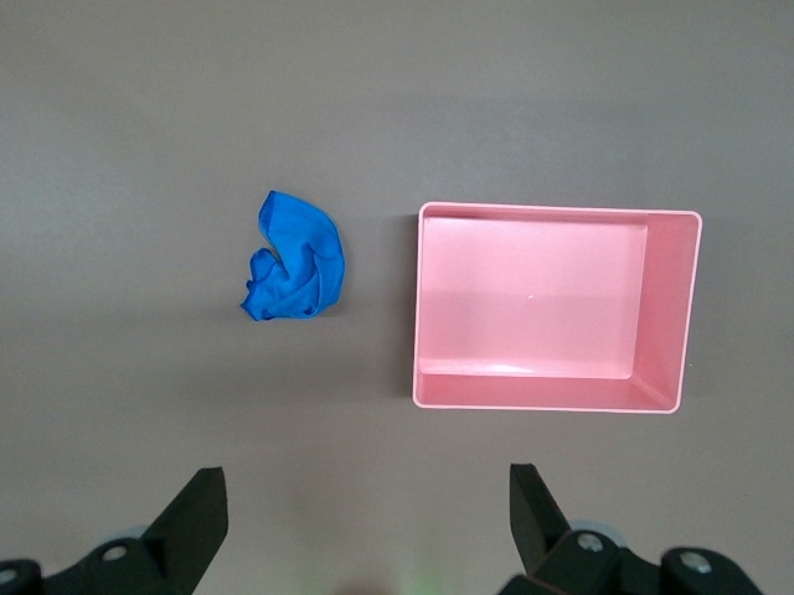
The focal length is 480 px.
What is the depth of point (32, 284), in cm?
65.2
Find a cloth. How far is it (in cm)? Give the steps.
Pixel: (294, 272)
Opposite edges: (287, 317), (309, 204)
Apparent span = √((309 − 287)² + (317 − 204)²) = 115 px
Real span ≈ 15.1 cm
Distance = focal length × real span / apparent span = 480 × 15.1 / 115 = 63.0 cm
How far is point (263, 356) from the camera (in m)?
0.67
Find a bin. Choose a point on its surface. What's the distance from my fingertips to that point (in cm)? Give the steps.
Where the fingertips would meet: pixel (368, 474), depth ≈ 16.4 cm
Bin: pixel (546, 305), depth ≈ 65.3 cm
Forward = object depth − fingertip depth = 65.3 − 16.4 = 48.9 cm
Right of the fingertips ≈ 21.0 cm
Down from the fingertips ≈ -5.1 cm
Distance = √(forward² + right² + down²) = √(48.9² + 21.0² + (-5.1)²) = 53.5 cm
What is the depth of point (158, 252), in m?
0.65
